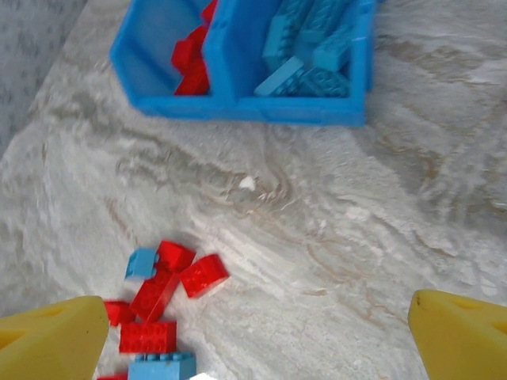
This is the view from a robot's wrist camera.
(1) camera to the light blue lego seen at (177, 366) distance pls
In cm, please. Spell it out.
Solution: Thirty-one centimetres.
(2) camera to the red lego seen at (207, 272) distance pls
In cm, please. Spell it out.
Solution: Thirty-four centimetres.
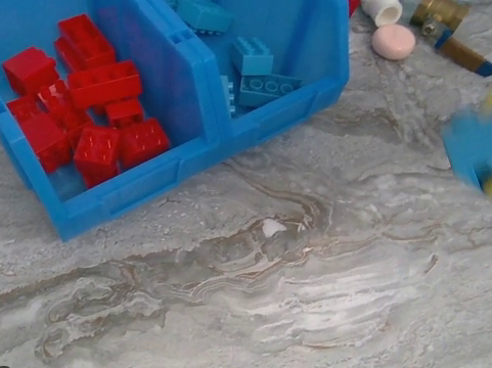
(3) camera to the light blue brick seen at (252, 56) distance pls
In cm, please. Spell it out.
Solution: Forty centimetres.
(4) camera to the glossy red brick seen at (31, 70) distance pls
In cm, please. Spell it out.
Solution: Thirty-nine centimetres.
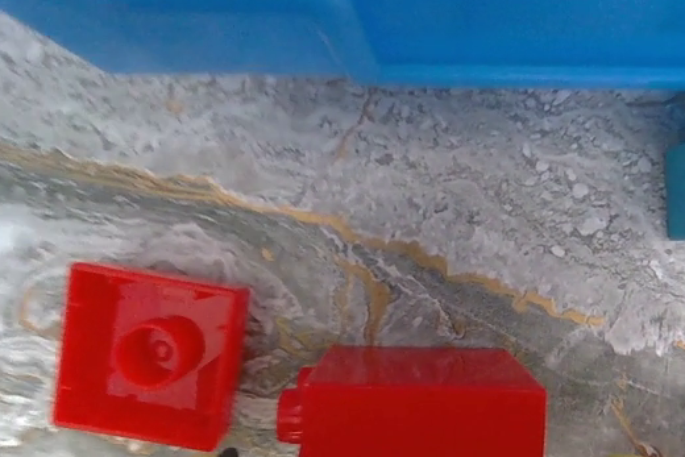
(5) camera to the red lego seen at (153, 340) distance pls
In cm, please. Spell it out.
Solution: Ten centimetres.
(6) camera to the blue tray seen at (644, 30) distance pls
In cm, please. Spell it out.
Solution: Seven centimetres.
